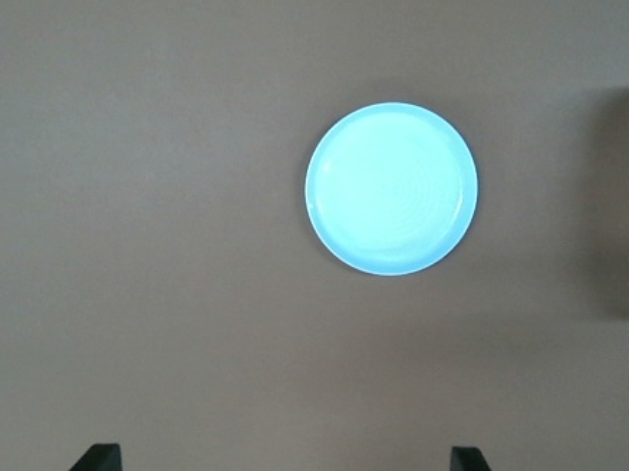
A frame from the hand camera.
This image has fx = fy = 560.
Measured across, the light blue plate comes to 18.5 cm.
